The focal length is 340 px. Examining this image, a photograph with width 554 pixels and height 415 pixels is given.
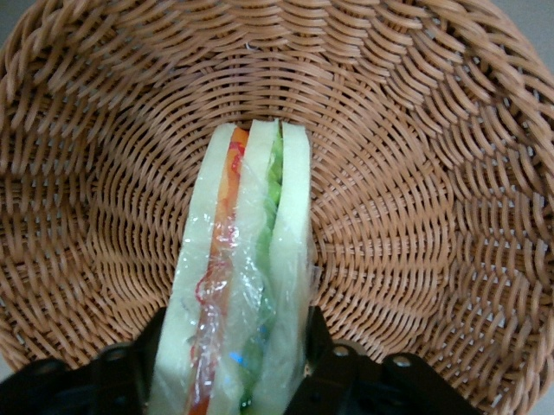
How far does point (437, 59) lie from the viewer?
0.460 ft

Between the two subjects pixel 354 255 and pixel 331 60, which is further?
pixel 354 255

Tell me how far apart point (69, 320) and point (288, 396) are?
0.517ft

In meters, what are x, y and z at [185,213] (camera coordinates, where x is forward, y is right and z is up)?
(0.197, -0.055, -0.001)

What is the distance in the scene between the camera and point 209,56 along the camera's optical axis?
0.18 m

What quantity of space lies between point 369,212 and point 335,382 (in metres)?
0.11

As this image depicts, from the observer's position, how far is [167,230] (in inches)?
7.91

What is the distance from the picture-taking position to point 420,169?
0.586 ft

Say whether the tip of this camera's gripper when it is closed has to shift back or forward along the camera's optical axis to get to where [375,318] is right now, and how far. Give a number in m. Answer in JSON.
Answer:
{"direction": "forward", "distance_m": 0.039}

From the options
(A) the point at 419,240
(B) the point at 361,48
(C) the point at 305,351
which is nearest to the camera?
(C) the point at 305,351

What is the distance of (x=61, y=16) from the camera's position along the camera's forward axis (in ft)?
0.44

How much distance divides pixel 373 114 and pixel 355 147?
0.02 meters

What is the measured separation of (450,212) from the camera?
0.18m

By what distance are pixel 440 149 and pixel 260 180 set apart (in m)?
0.10

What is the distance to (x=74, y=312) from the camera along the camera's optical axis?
0.20 metres

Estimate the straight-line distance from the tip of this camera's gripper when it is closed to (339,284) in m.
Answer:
0.06

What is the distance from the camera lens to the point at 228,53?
0.570ft

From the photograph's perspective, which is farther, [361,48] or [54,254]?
[54,254]

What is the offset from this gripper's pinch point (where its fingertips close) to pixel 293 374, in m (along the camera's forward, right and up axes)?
(-0.043, 0.017, -0.007)

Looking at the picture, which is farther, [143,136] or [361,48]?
[143,136]

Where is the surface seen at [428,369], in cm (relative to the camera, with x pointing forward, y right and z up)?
(10.5, 4.7, -5.0)

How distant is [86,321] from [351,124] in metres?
0.20

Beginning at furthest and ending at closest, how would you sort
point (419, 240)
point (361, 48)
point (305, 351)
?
1. point (419, 240)
2. point (361, 48)
3. point (305, 351)

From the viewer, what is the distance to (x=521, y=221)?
15.1 centimetres

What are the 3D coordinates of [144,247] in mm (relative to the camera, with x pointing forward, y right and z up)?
(203, -82, -22)

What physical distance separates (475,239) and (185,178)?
0.533ft

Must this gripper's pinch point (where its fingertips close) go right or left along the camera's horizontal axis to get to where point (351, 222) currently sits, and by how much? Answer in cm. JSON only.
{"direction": "right", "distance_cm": 5.3}
